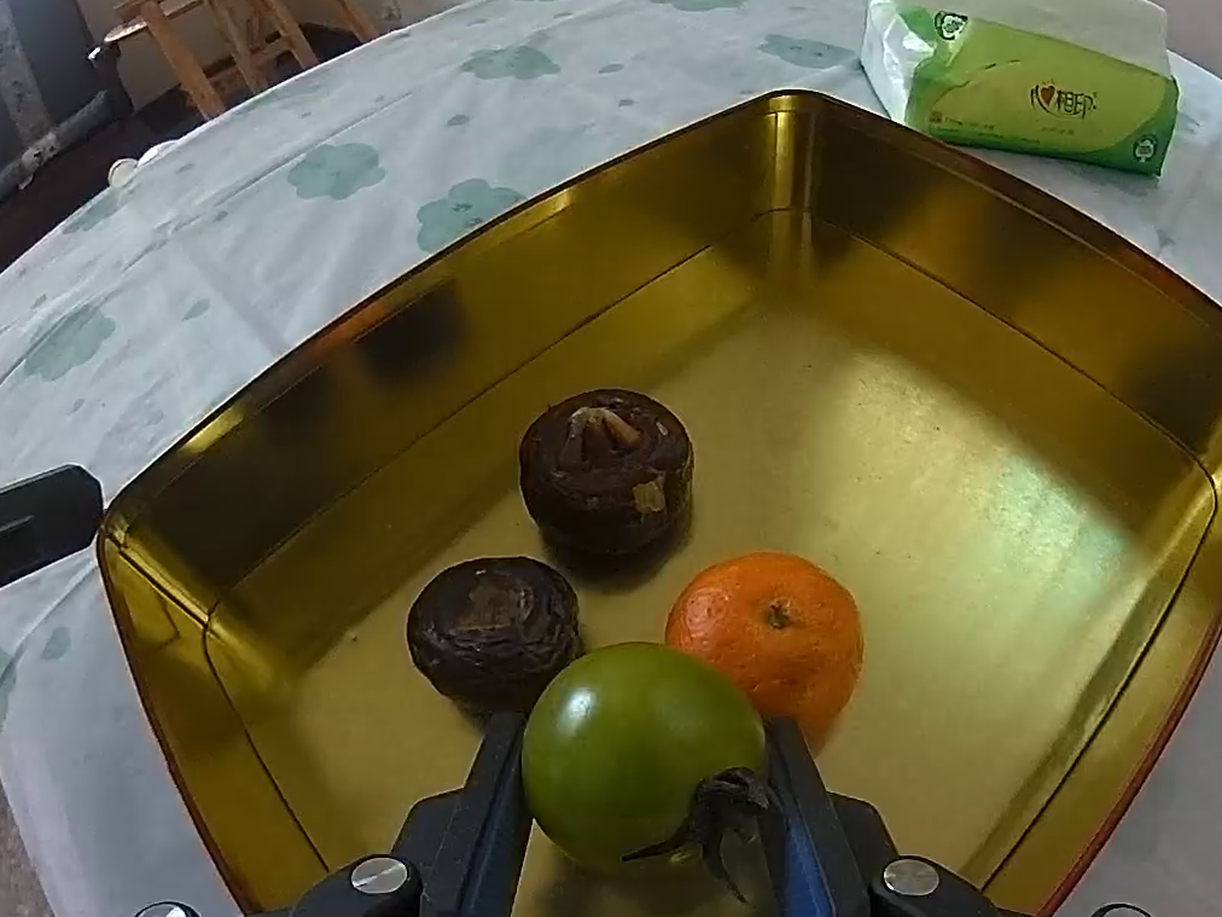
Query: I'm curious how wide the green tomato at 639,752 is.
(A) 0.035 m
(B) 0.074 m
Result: A
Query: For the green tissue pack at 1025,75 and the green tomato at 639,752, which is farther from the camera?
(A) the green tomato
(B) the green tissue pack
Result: B
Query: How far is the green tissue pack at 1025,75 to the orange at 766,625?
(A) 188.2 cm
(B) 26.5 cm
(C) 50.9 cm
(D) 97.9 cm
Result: B
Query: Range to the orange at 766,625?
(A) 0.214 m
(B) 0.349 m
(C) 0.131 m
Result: C
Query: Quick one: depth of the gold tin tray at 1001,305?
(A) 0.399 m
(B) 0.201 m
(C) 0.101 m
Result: B
